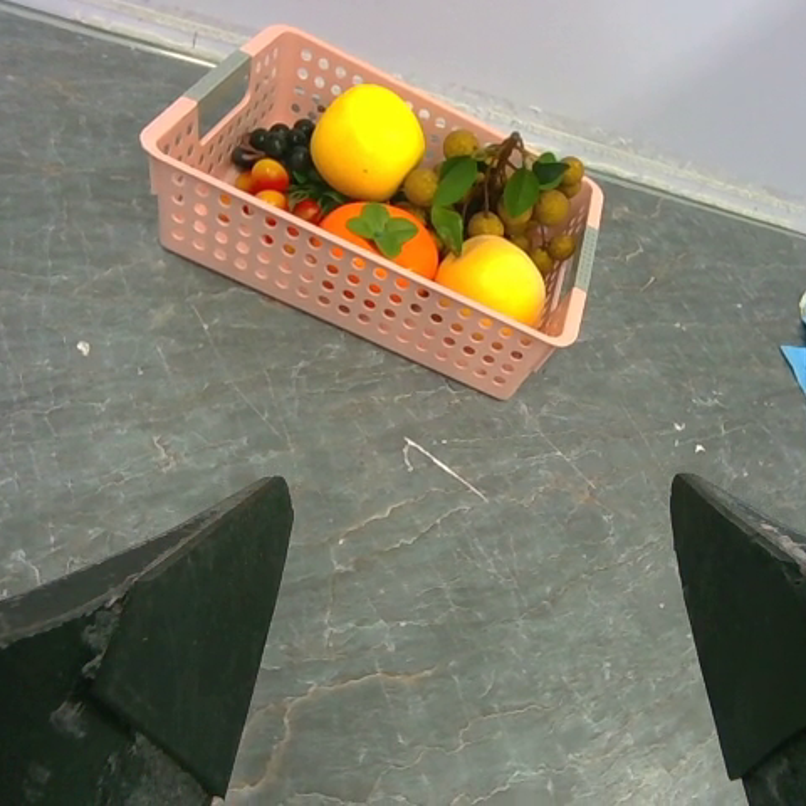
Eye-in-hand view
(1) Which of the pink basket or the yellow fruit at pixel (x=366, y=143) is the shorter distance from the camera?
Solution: Should be the yellow fruit.
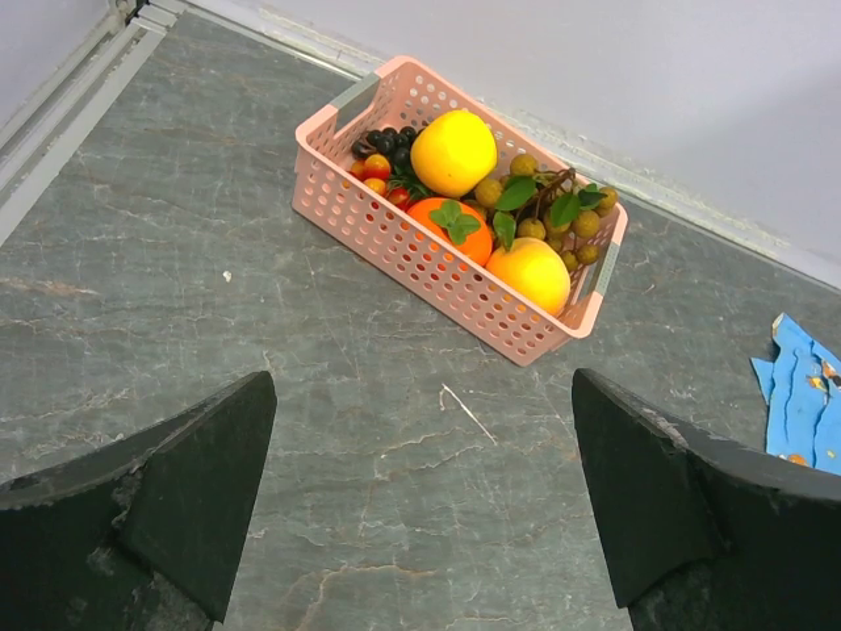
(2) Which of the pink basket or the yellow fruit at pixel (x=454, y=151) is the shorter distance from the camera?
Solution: Should be the yellow fruit.
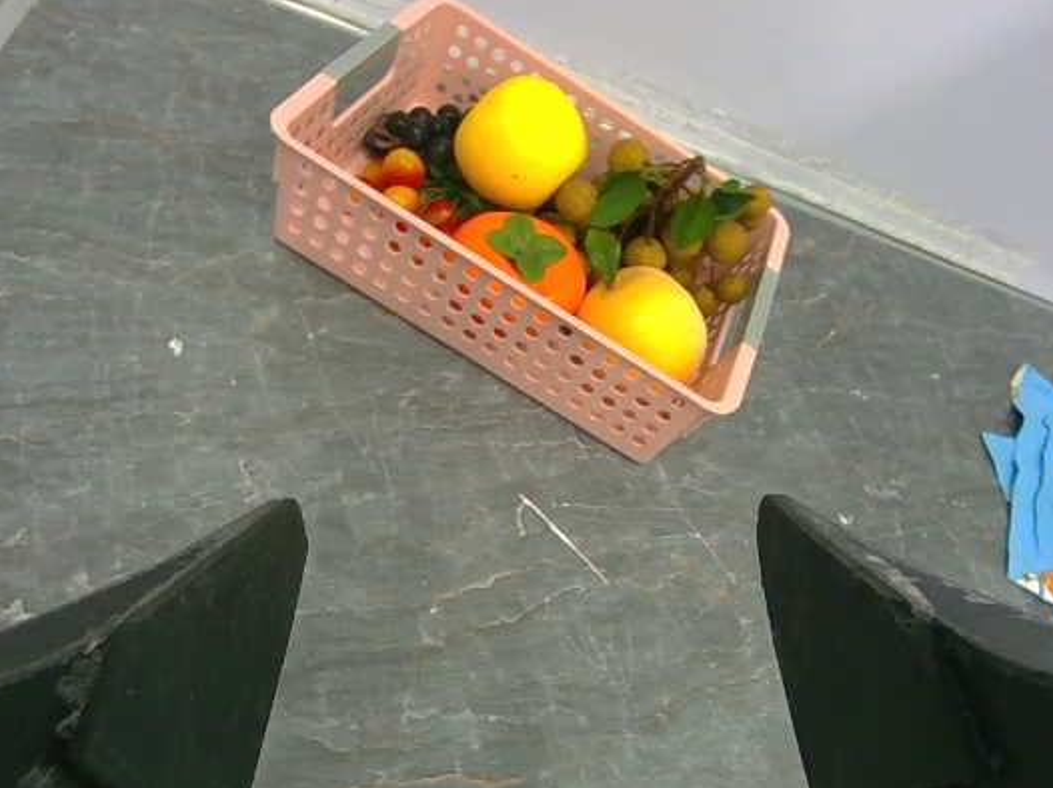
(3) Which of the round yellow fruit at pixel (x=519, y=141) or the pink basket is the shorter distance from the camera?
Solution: Should be the round yellow fruit.
